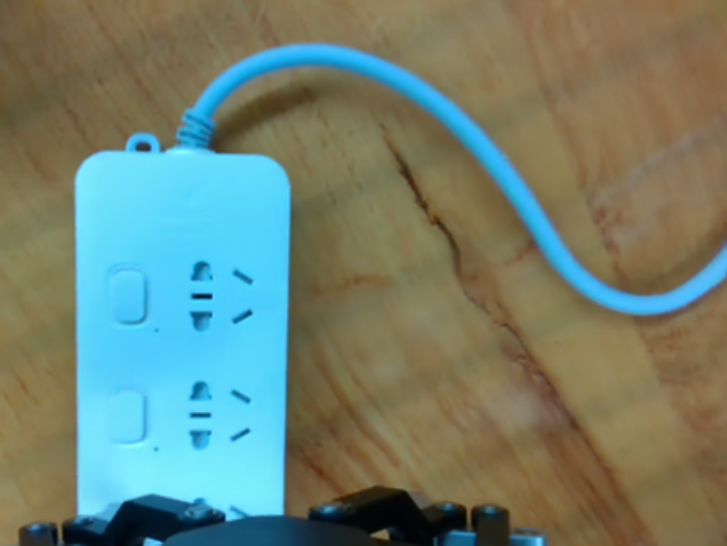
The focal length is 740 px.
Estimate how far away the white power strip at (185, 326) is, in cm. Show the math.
True size ≈ 7.2 cm
Edge pixels: (78, 326), (286, 326)
Size in pixels = 286 − 78 = 208 px
Distance from the camera = focal length × true size / size in pixels = 740 × 7.2 / 208 = 25.6 cm
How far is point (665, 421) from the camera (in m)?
0.301
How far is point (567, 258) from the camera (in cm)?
28.1
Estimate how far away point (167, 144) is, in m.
0.281
